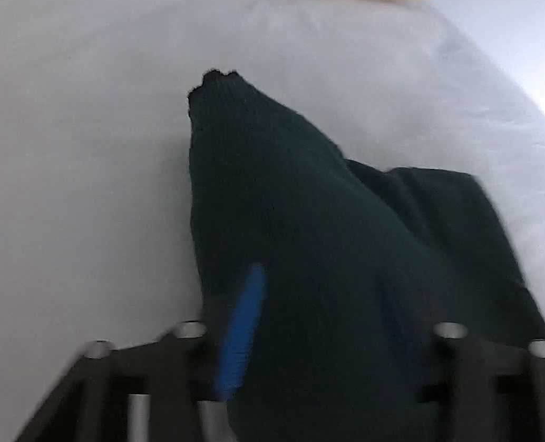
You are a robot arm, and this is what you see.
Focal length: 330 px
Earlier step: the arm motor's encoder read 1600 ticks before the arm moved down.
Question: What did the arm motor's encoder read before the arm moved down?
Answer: The encoder read 1600 ticks.

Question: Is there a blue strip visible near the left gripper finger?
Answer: Yes, there is a blue strip by the left finger.

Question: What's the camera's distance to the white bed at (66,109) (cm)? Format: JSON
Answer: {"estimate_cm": 24.2}

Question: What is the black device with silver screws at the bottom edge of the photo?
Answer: Gripper

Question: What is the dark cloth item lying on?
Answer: A white surface

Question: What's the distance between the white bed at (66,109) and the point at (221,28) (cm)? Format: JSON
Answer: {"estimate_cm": 22.9}

